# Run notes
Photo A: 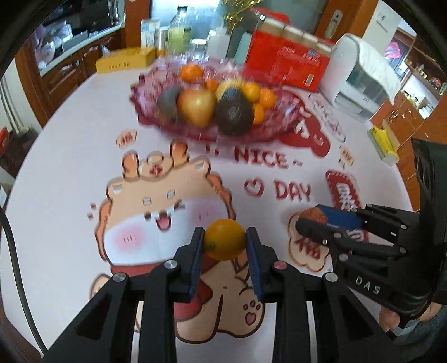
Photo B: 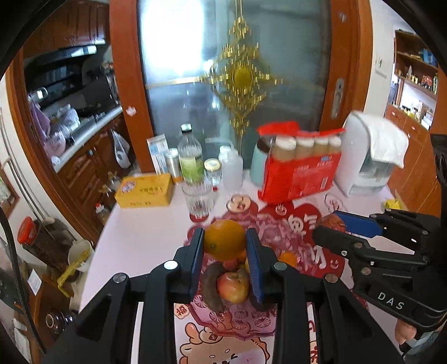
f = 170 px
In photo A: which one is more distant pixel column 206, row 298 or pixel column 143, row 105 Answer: Pixel column 143, row 105
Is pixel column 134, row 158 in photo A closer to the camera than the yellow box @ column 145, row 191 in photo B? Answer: Yes
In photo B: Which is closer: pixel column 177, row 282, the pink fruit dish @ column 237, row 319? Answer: Pixel column 177, row 282
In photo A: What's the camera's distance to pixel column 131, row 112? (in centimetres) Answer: About 27.0 cm
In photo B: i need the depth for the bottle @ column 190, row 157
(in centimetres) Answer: About 48.9 cm
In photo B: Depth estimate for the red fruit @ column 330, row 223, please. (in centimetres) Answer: About 12.7 cm
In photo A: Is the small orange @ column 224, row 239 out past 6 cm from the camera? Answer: Yes
